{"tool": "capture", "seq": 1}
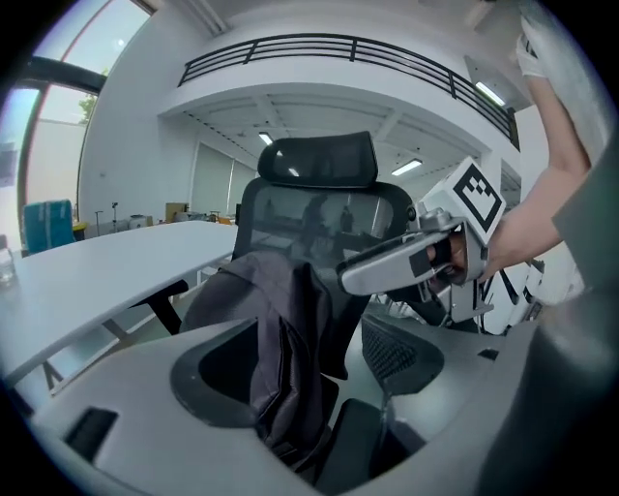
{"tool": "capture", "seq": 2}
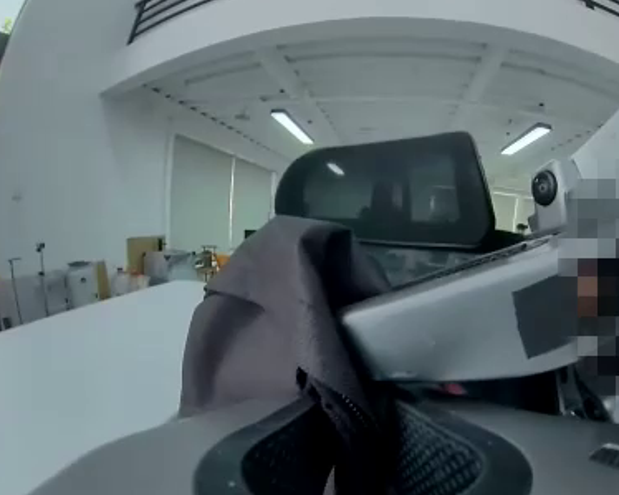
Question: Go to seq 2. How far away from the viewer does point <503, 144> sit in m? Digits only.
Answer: 3.1

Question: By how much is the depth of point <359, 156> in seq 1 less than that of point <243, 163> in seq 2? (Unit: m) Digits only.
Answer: 4.7

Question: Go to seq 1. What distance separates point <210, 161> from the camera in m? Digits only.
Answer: 3.0

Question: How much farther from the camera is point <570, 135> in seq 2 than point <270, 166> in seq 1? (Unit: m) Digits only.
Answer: 1.7

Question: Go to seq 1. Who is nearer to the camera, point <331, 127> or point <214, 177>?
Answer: point <331, 127>

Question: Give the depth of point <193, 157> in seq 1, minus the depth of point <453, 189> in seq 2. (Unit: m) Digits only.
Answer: 2.1

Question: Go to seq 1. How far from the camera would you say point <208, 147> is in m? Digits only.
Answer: 2.7

